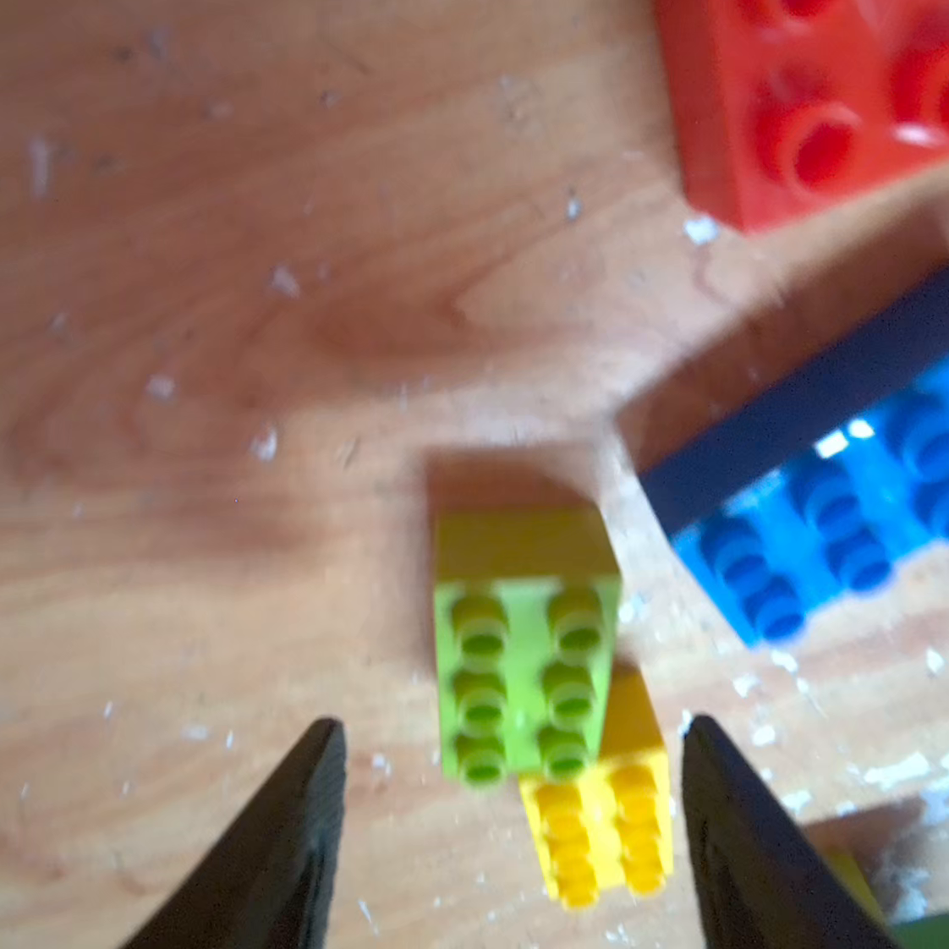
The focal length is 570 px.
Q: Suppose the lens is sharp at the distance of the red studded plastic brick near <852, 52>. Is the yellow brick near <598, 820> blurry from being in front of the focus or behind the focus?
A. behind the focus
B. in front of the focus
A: A.
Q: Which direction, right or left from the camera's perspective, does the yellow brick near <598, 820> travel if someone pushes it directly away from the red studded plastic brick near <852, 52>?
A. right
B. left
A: B.
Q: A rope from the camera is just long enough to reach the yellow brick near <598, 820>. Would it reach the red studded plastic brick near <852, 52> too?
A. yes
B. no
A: A.
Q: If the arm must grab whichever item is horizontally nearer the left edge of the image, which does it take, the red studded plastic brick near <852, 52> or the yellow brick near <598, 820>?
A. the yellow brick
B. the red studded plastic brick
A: A.
